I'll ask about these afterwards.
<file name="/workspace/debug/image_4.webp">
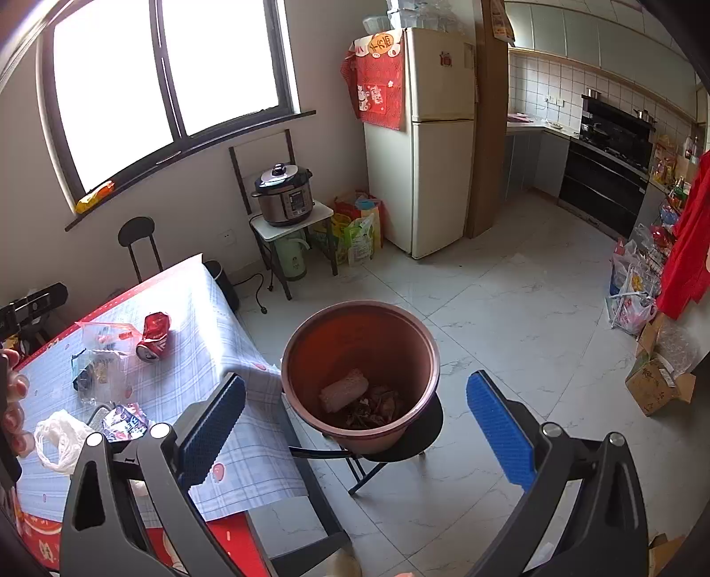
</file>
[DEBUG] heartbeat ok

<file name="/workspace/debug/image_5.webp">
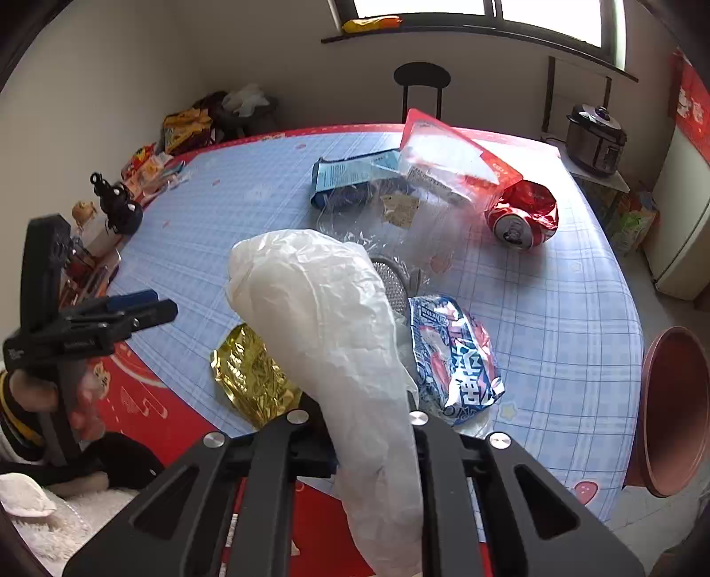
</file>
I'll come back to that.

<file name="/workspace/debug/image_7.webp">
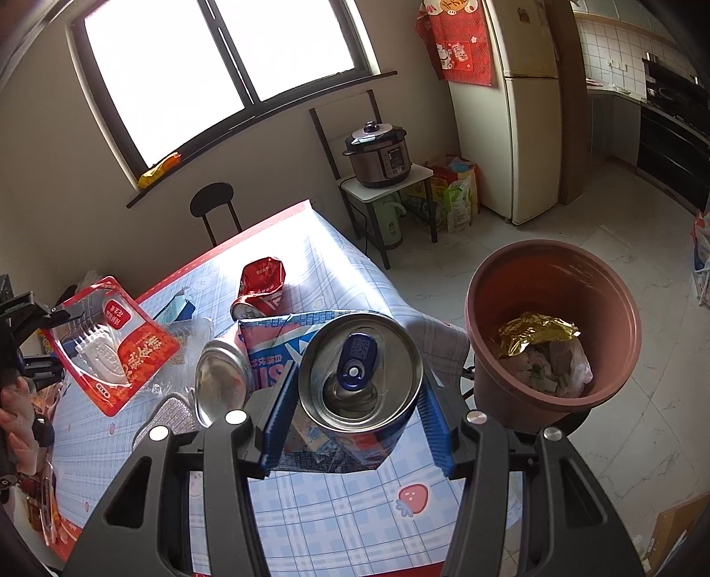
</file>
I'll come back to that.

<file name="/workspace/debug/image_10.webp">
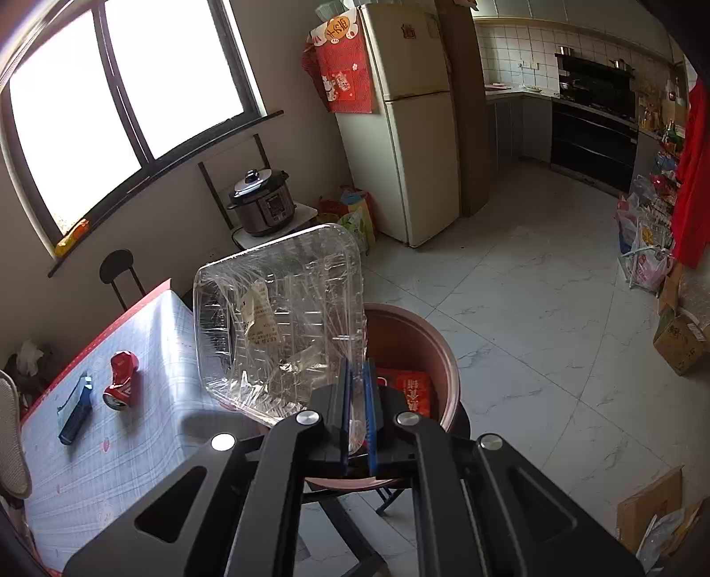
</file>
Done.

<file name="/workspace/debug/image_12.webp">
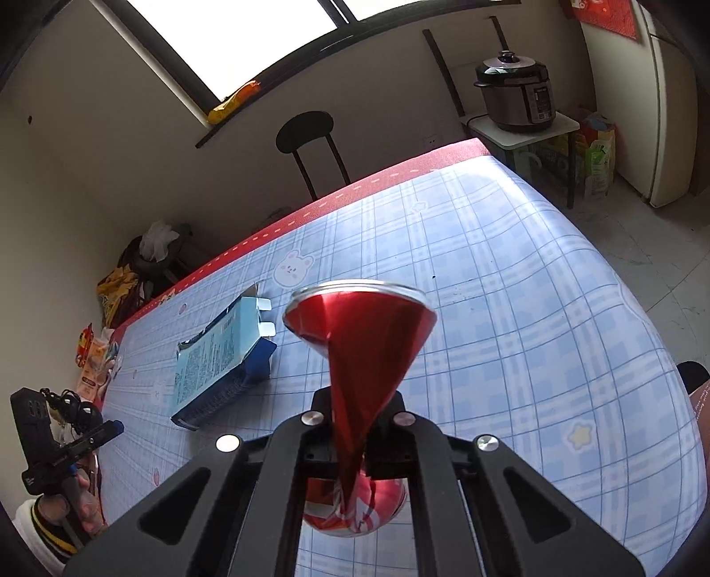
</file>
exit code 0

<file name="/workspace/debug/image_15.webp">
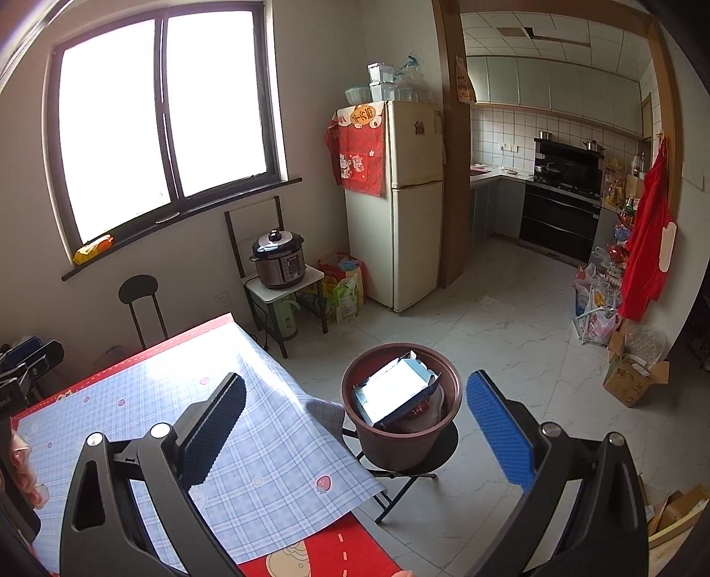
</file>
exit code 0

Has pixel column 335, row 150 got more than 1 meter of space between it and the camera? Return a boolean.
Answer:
true
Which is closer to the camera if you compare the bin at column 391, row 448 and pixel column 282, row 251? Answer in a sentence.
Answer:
Pretty sure it's the bin at column 391, row 448.
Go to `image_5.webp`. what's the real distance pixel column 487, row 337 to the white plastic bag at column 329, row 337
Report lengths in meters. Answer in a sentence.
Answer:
The distance is about 0.18 meters.
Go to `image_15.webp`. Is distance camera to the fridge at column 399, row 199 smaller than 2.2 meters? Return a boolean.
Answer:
true
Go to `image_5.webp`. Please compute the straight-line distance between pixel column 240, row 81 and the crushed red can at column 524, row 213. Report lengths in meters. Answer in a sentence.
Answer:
I'd say 1.59 meters.
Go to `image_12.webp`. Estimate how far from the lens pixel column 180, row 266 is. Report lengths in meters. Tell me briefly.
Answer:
Somewhere near 1.24 meters.
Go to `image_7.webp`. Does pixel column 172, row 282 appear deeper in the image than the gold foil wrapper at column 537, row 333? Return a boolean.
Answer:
true
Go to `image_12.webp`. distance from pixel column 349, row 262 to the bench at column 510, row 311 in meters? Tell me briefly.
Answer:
Around 0.16 meters, point to point.
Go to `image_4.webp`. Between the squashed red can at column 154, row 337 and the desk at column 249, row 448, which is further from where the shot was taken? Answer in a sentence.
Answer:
It would be the squashed red can.
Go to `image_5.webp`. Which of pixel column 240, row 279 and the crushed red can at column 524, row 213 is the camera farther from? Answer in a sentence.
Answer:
I think the crushed red can at column 524, row 213.
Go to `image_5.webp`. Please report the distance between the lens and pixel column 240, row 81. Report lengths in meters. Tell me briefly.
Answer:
Close to 1.07 meters.
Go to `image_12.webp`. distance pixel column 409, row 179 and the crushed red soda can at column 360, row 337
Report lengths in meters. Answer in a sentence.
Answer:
My estimate is 0.28 meters.
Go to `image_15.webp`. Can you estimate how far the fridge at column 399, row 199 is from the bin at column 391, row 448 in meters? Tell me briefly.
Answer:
Around 1.28 meters.
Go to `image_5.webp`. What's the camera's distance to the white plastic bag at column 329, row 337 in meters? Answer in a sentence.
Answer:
I'd estimate 0.08 meters.
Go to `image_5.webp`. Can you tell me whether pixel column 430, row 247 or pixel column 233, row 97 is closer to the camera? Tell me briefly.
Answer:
Going with pixel column 430, row 247.
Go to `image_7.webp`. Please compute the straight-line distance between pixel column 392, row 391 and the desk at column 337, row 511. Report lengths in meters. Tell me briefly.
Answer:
Close to 0.17 meters.
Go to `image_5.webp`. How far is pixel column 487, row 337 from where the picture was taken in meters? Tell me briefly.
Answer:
About 0.21 meters from the camera.
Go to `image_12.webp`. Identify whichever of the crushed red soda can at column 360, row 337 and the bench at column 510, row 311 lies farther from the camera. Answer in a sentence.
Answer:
That's the bench.
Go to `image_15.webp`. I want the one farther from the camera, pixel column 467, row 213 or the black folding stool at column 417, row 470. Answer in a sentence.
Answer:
The more distant is pixel column 467, row 213.
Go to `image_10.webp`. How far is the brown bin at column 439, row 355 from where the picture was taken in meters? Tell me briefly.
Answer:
Maybe 0.33 meters.
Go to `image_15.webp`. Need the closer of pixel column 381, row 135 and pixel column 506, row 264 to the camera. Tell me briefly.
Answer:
pixel column 381, row 135
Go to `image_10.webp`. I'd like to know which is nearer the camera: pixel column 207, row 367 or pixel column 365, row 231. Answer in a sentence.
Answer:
Pixel column 207, row 367 is nearer.
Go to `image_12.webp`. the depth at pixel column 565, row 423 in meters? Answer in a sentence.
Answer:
I'd estimate 0.10 meters.
